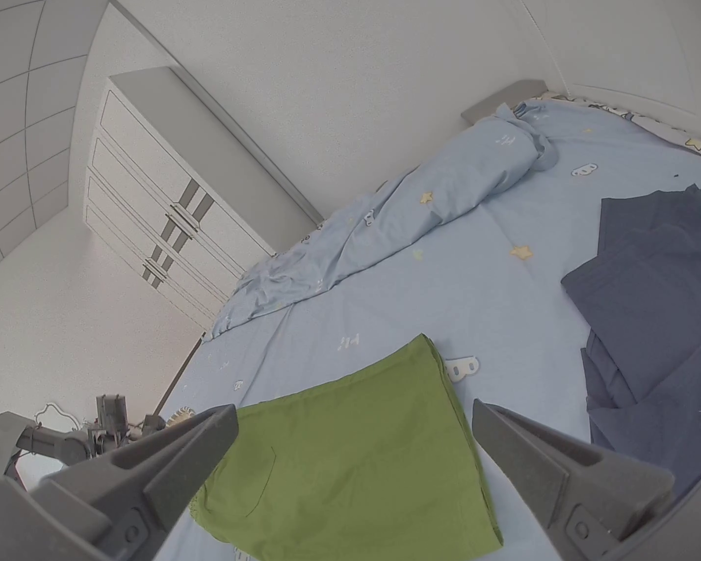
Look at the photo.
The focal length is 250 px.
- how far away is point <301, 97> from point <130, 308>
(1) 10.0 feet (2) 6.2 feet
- 1
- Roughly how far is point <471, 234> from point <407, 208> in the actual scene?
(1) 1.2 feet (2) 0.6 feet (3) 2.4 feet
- 2
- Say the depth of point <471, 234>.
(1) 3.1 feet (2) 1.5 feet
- 2
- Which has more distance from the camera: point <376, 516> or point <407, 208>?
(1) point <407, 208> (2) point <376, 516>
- 1
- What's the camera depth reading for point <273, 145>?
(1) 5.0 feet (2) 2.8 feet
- 1
